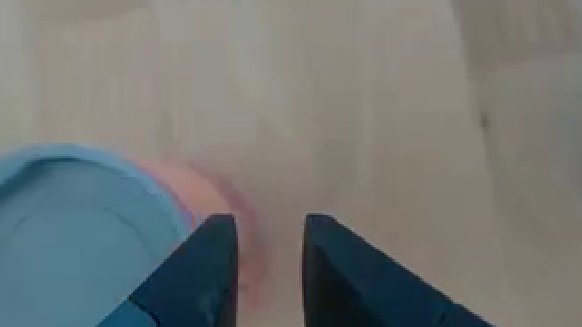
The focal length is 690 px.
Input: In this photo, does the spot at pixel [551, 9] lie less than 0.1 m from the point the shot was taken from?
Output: No
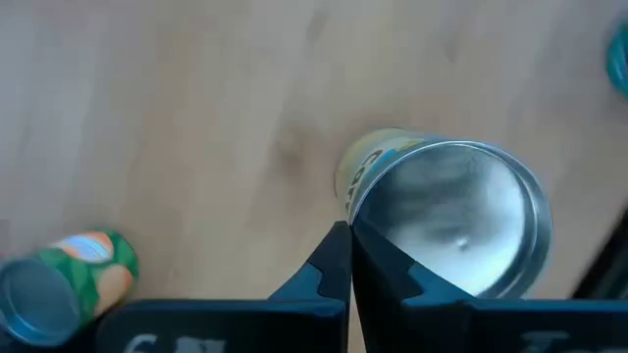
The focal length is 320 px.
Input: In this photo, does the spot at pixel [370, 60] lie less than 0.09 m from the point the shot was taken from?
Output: No
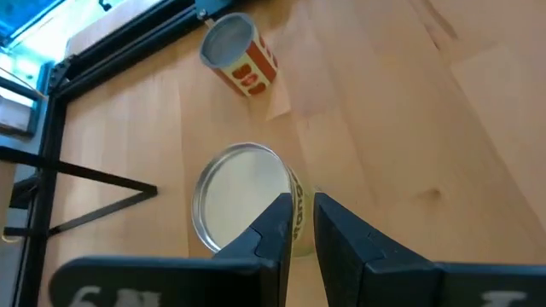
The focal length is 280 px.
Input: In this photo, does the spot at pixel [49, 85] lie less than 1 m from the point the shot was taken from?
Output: Yes
